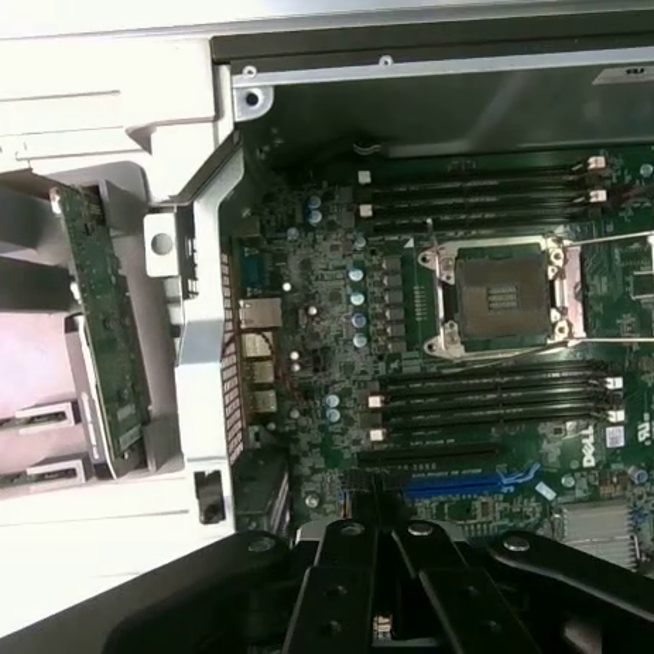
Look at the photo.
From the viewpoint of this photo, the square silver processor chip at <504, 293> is 35.2cm away.
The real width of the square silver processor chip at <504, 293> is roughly 5.7cm.
